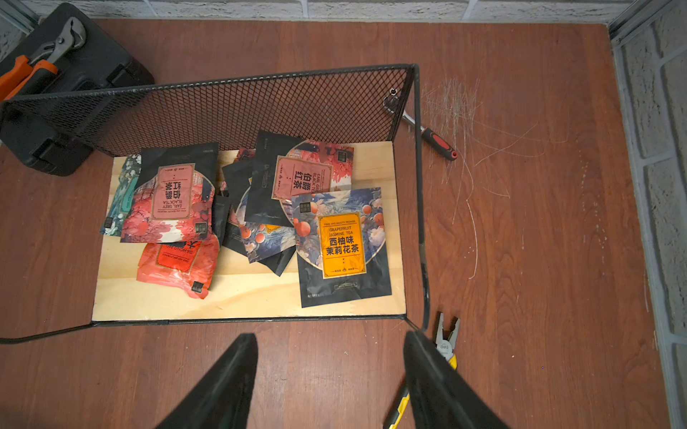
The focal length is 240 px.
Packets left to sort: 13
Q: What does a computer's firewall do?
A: It monitors network traffic and blocks connections that its rules don't allow.
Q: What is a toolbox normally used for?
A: It is used for storing and carrying tools.
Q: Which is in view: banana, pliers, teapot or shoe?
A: Pliers
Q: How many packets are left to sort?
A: There are 13 packets left to sort.
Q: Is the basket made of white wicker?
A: No, it's black metal mesh.
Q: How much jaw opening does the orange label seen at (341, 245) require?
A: Just about 3.7cm.
